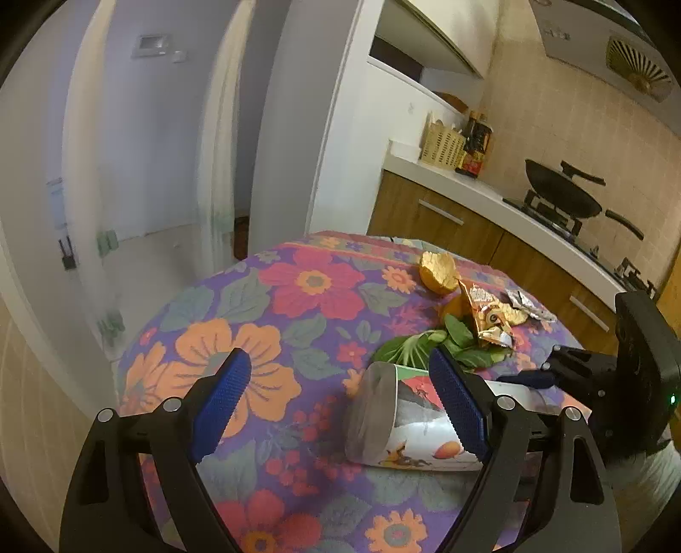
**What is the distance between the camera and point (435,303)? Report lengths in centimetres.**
Around 31.7 centimetres.

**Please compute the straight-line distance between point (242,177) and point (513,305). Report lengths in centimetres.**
Roughly 172.9 centimetres in a straight line.

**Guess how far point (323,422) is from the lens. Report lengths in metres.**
Approximately 0.172 metres.

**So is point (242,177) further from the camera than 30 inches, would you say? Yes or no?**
Yes

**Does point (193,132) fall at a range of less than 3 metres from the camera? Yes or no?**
Yes

